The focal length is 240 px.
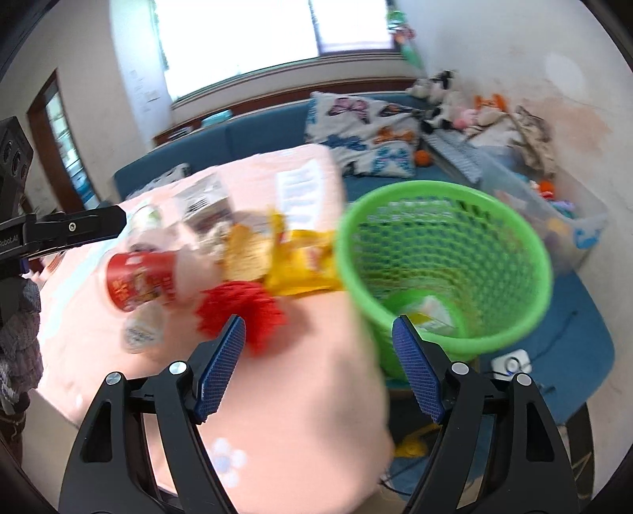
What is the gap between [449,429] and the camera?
0.147 feet

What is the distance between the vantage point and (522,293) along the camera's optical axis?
221 mm

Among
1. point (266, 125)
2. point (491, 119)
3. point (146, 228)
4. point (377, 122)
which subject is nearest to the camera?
point (146, 228)

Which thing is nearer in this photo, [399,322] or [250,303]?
[399,322]

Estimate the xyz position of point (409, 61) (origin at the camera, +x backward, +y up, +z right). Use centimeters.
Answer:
(-115.6, 128.9, 60.2)

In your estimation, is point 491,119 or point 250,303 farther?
point 491,119

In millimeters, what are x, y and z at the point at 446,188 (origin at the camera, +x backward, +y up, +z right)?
(-325, 102, 193)

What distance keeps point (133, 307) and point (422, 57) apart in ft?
5.894

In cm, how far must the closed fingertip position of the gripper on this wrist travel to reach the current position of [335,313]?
9.4

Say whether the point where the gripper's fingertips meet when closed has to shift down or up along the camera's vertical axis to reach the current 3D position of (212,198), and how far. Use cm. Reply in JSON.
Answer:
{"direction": "up", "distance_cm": 10.2}

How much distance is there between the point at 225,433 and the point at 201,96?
2.284 meters

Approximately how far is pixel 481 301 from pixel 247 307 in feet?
1.206

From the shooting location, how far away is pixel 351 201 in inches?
37.64

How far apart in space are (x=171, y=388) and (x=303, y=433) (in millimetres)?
129

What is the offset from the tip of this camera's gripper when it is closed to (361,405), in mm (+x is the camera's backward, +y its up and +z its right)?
(-25, -76, 31)

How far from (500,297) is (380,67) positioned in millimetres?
1990

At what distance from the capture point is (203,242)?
27.2 centimetres

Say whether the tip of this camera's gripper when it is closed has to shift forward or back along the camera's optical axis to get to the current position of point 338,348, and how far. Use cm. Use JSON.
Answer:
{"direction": "forward", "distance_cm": 6.5}

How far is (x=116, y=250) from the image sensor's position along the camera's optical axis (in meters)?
0.402

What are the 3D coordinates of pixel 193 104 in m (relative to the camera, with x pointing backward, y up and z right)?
(-1.628, 1.314, -1.098)

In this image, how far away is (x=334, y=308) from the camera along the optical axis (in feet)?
0.737

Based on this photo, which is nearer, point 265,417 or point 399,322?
point 399,322

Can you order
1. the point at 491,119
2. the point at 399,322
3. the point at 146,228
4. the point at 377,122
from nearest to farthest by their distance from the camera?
1. the point at 399,322
2. the point at 146,228
3. the point at 491,119
4. the point at 377,122

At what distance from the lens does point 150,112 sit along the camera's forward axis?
133.0cm

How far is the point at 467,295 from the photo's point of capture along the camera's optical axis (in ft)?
1.243

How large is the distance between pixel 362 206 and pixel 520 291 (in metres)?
0.241

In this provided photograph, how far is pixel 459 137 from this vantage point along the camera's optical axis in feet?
2.802
